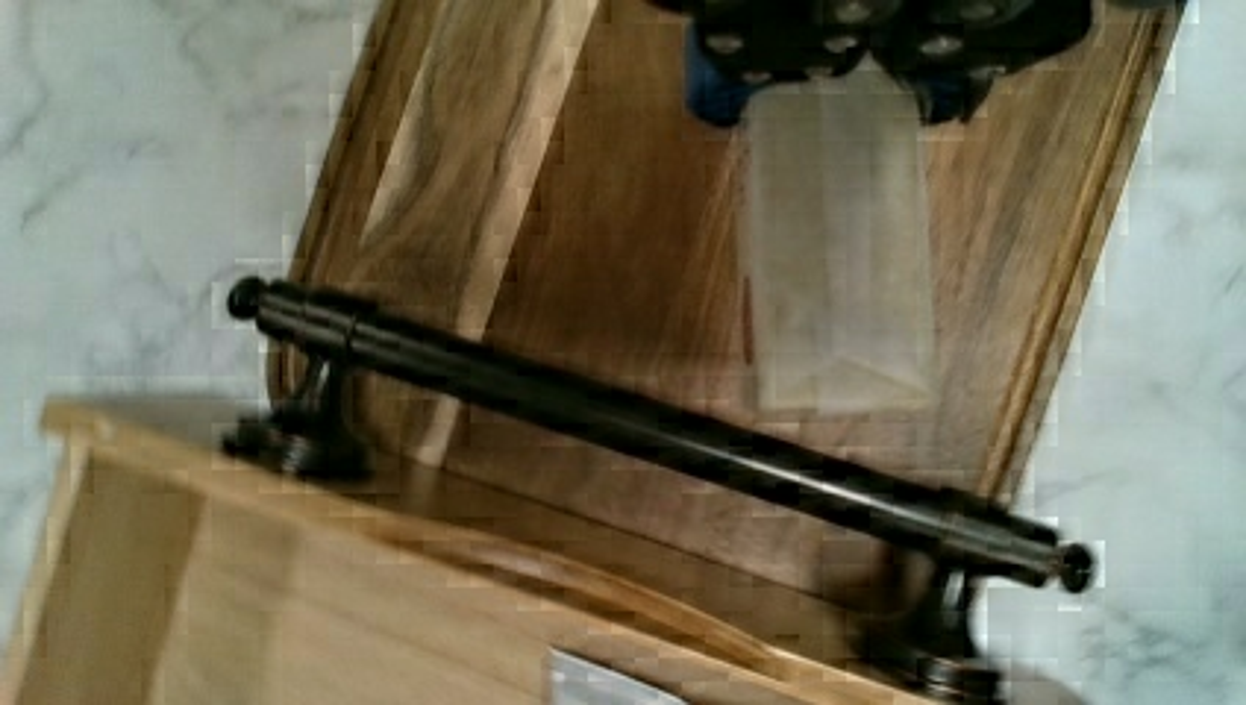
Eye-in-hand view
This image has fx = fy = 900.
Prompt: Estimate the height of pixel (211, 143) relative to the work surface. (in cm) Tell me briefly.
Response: Pixel (211, 143) is 0.0 cm above the work surface.

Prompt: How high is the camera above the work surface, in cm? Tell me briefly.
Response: The camera is 39.5 cm above the work surface.

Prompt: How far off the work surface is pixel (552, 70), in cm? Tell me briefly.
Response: Pixel (552, 70) is 2.0 cm above the work surface.

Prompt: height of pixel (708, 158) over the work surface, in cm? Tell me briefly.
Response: Measured up from the work surface, pixel (708, 158) is at 2.1 cm.

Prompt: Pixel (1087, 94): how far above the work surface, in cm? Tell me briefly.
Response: Relative to the work surface, the height of pixel (1087, 94) is 1.9 cm.

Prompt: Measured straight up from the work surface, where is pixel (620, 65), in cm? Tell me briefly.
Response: Pixel (620, 65) is 2.0 cm above the work surface.

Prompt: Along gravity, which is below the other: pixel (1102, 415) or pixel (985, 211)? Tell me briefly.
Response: Of pixel (1102, 415) and pixel (985, 211), pixel (1102, 415) is lower.

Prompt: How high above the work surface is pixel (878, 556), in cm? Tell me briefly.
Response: Measured up from the work surface, pixel (878, 556) is at 1.6 cm.

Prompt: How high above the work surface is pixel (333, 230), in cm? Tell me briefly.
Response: Measured up from the work surface, pixel (333, 230) is at 1.6 cm.

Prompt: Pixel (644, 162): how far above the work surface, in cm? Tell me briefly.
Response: Measured up from the work surface, pixel (644, 162) is at 2.0 cm.

